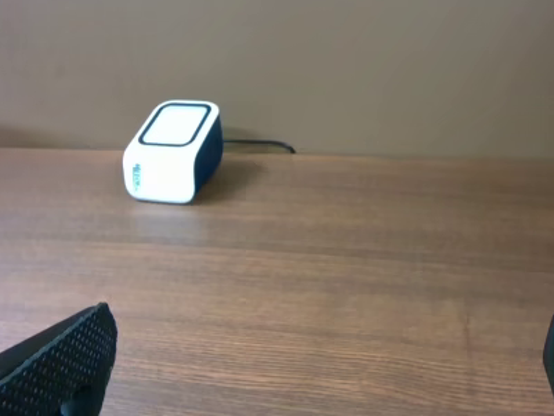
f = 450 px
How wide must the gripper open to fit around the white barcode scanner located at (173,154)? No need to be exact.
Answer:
roughly 110 millimeters
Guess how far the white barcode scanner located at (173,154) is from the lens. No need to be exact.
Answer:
roughly 502 millimeters
